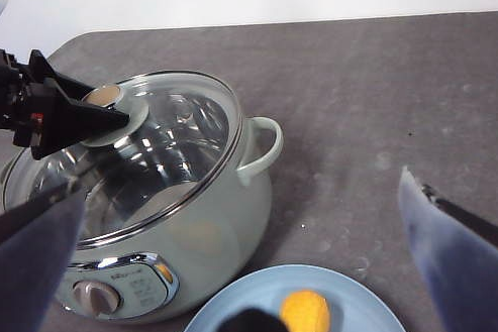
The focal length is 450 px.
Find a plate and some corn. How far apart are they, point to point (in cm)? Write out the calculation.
Plate: pixel (374, 307), depth ~ 37.9 cm
Corn: pixel (307, 320), depth ~ 36.1 cm
Gap across the image ~ 5.8 cm
Depth gap = 37.9 - 36.1 = 1.8 cm
Distance = sqrt(gap across the image**2 + depth gap**2) = sqrt(5.8**2 + 1.8**2) = 6.1 cm
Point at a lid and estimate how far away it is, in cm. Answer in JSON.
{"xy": [172, 150], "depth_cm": 53.7}
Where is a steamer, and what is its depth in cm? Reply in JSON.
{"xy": [208, 231], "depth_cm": 38.7}
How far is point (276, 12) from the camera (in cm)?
86.0
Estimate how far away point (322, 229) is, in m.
0.473
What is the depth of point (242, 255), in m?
0.428
